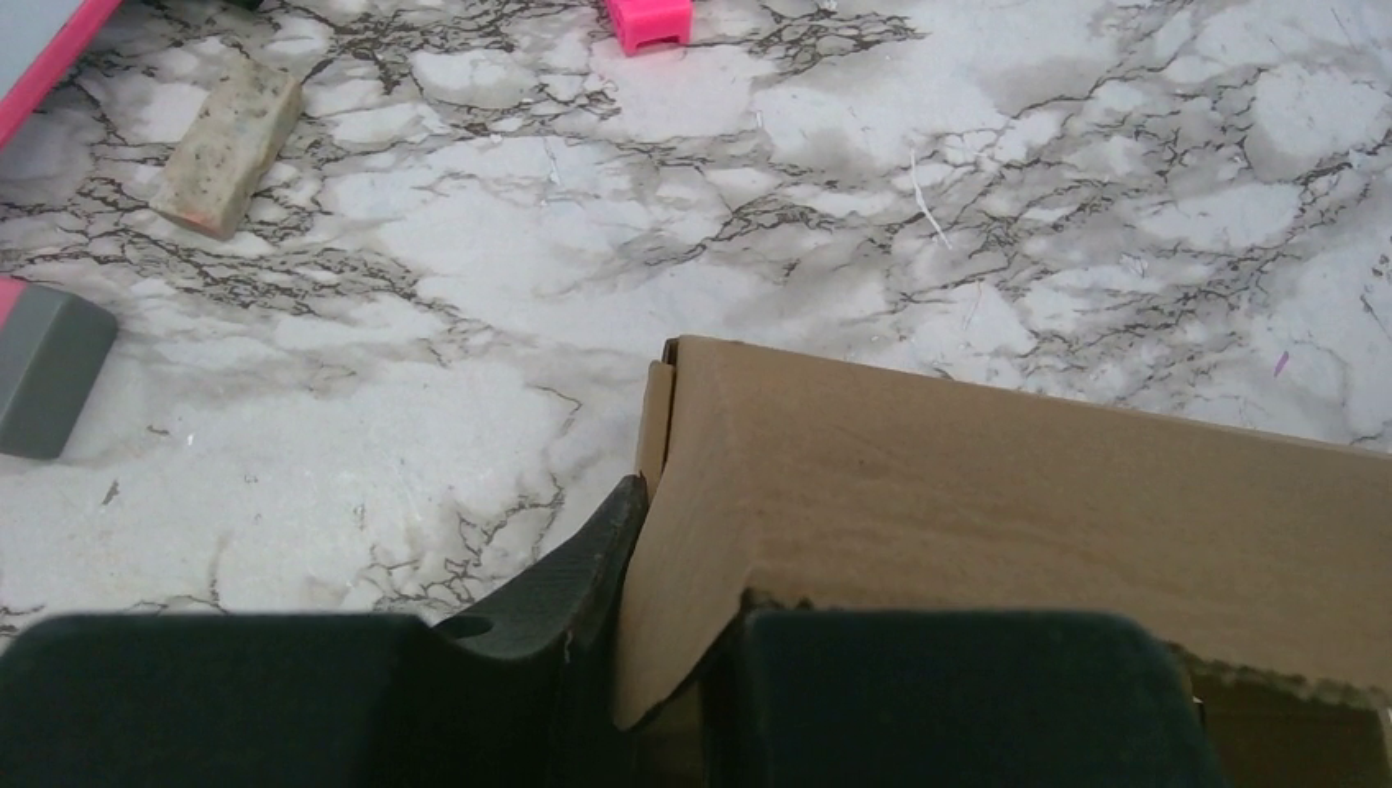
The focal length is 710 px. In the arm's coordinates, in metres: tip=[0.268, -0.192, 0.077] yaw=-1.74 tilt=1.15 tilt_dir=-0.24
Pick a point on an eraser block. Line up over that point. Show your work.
Eraser block: pixel (228, 146)
Going straight down, the gripper lands at: (642, 524)
Offset right in the image ≈ -0.124 m
Offset up in the image ≈ 0.106 m
Image right, in the arm's axes = (cos(yaw), sin(yaw)) = (cos(-1.74), sin(-1.74)) = (-0.168, -0.986)
Image up, in the arm's axes = (-sin(yaw), cos(yaw)) = (0.986, -0.168)
Move = offset right × image right + offset up × image up = -0.124 × (-0.168, -0.986) + 0.106 × (0.986, -0.168) = (0.125, 0.104) m
Target = tip + move = (0.268, -0.192) + (0.125, 0.104) = (0.393, -0.088) m
Length of the move = √(0.125² + 0.104²) = 0.163 m
Already lined up (within 0.02 m)? 0.163 ≥ 0.02, so no
